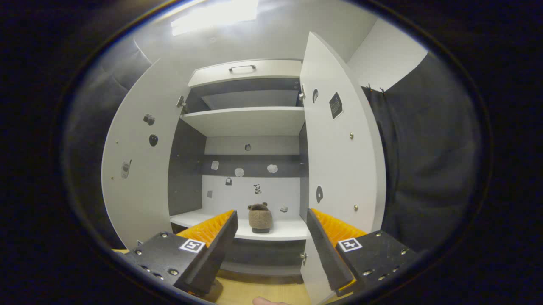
The cabinet at pixel (250, 169) sits deeper in the scene than the handle at pixel (242, 67), by 18.3 cm.
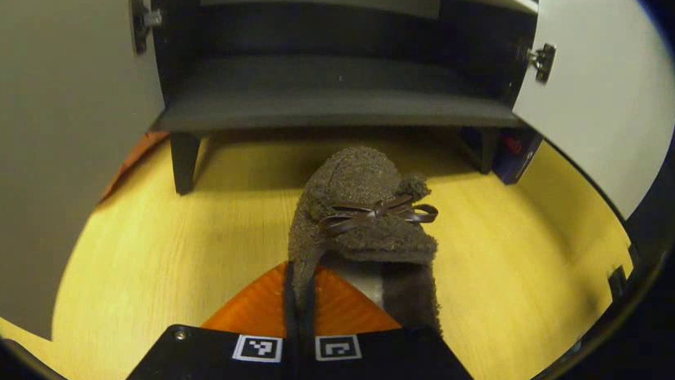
Pixel (211, 37) sits deeper in the scene than the cabinet at pixel (341, 104), by 10.2 cm.
